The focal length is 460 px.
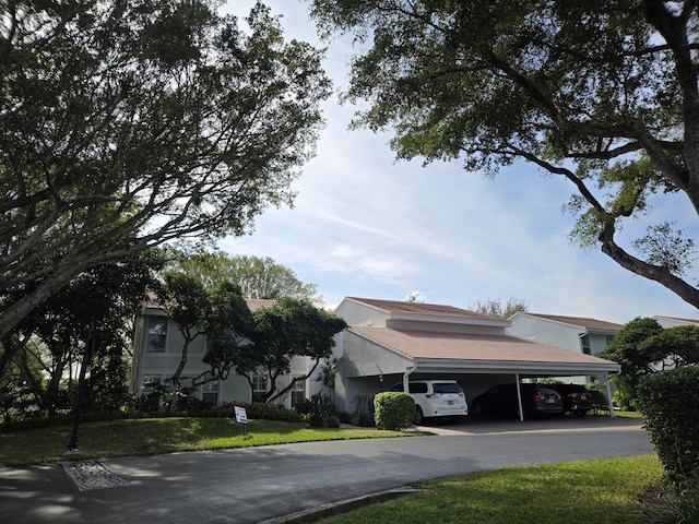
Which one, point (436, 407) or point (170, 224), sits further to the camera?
point (436, 407)

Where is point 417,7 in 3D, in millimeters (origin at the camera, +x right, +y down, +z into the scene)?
(1381, -5159, 9320)

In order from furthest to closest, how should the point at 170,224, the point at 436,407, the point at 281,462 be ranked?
the point at 436,407 → the point at 170,224 → the point at 281,462

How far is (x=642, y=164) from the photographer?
459 inches

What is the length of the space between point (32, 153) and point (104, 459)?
7.79m

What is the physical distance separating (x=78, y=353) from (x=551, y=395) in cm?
2071

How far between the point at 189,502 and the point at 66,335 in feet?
48.1

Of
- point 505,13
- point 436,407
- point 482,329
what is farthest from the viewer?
point 482,329

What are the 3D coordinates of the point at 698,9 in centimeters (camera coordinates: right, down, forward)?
(605, -438, 798)

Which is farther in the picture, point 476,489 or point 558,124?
point 558,124

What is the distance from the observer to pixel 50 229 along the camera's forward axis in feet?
58.9

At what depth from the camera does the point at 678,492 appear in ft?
17.6

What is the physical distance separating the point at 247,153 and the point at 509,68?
306 inches

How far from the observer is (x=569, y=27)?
8953mm

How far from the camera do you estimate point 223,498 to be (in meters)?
6.83

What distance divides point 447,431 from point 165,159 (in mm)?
12727

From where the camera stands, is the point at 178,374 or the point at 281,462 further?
the point at 178,374

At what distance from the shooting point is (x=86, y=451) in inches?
469

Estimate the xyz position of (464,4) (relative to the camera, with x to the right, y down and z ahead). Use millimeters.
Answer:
(2003, -4471, 8008)

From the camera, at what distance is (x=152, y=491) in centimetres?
743

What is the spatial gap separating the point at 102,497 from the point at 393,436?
30.9ft

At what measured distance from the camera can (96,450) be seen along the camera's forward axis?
39.6 feet

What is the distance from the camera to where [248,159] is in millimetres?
13914
